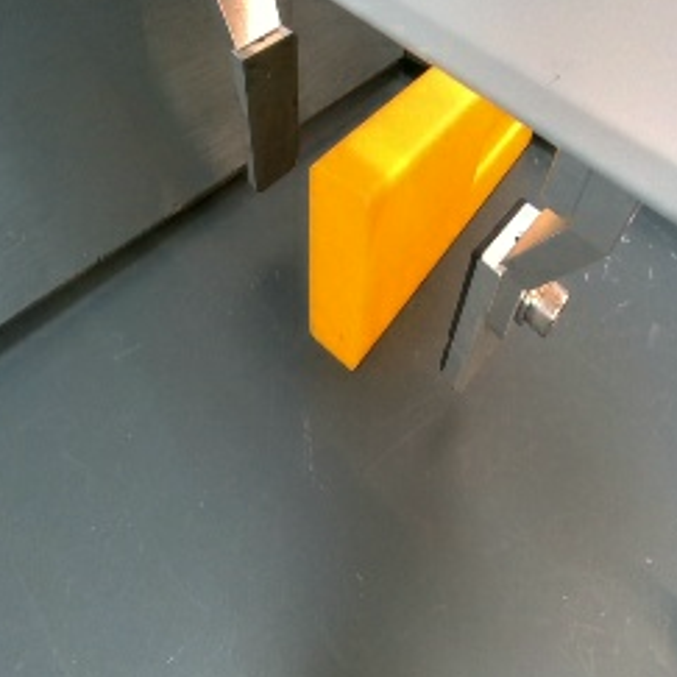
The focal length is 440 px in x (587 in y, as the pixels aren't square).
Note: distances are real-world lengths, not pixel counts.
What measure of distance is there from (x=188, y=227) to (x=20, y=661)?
0.410 feet

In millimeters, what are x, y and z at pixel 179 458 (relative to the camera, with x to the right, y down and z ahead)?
(-48, 27, 130)

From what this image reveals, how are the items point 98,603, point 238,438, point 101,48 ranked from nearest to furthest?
point 98,603 < point 238,438 < point 101,48

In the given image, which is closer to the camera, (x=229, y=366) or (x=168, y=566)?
(x=168, y=566)

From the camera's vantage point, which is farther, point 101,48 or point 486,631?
point 101,48

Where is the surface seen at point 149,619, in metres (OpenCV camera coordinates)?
(-0.048, 0.053, 0.107)

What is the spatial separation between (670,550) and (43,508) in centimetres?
17.7

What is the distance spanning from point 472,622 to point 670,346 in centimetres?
11.5

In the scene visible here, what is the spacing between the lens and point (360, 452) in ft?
0.44

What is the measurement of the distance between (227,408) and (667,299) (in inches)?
6.83

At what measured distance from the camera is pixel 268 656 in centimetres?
10.5

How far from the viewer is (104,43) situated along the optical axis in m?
0.16

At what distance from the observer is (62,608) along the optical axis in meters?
0.11

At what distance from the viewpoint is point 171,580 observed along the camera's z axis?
11.2cm

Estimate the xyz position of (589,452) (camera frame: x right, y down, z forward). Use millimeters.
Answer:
(79, 27, 138)

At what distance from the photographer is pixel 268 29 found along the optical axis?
5.73 inches

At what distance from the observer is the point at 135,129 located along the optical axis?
16.6cm

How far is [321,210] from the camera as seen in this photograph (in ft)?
0.40

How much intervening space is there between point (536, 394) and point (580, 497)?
29mm

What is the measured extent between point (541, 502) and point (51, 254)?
0.564ft

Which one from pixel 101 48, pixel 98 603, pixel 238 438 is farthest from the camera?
pixel 101 48

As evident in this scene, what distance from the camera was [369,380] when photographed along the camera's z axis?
0.15 m

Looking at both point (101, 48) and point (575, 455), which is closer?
point (575, 455)
